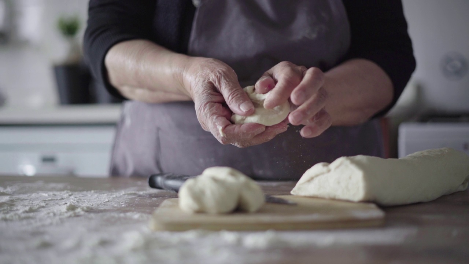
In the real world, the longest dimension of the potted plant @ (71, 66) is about 0.28 metres.
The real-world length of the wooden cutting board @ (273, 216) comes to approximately 0.24 metres.
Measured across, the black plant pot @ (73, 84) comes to 0.11 metres.
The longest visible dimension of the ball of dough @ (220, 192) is 0.09 metres.
